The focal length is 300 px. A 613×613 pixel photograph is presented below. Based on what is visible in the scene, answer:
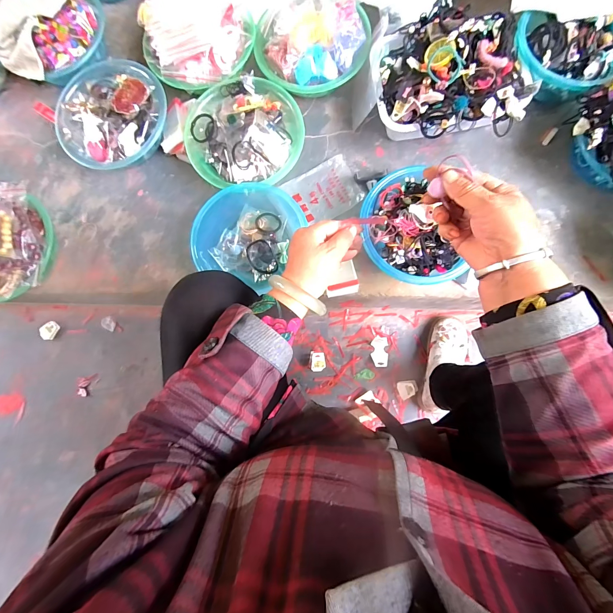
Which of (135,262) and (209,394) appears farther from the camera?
(135,262)

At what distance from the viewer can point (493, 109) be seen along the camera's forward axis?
0.538 m

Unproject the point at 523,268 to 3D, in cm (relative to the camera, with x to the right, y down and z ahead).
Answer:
(19.2, -3.4, 26.4)

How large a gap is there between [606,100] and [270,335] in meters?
0.753

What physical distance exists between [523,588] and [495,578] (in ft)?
0.046

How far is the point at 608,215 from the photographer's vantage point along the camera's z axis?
609mm

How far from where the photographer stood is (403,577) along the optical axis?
0.496 ft

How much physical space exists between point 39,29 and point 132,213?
1.279ft

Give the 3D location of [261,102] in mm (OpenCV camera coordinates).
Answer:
(-90, -410, 602)

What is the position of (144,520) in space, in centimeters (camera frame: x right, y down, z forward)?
(-10.0, 13.2, 18.2)

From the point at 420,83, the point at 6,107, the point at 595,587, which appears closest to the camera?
the point at 595,587

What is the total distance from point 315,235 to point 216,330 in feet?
0.499

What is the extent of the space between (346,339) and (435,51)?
0.612m

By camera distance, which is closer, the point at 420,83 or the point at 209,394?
the point at 209,394

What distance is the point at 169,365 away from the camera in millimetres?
368

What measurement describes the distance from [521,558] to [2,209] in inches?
33.49

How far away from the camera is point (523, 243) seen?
0.265 metres

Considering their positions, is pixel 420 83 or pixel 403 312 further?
pixel 403 312

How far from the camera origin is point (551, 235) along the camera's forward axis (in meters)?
0.615

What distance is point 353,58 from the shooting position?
0.603m

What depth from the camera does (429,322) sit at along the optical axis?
77.7 centimetres

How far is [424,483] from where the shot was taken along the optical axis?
0.741ft

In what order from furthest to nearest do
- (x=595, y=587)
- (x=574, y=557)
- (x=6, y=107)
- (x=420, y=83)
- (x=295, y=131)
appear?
(x=6, y=107)
(x=295, y=131)
(x=420, y=83)
(x=574, y=557)
(x=595, y=587)
